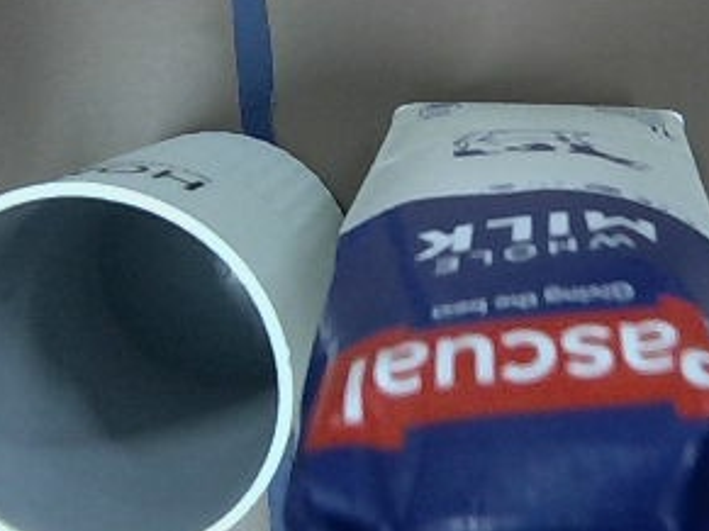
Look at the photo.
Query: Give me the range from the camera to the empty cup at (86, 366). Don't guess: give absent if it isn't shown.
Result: Roughly 30.8 cm.
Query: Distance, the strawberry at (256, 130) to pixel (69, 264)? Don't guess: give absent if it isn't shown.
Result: absent
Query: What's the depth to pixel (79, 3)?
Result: Roughly 31.3 cm.
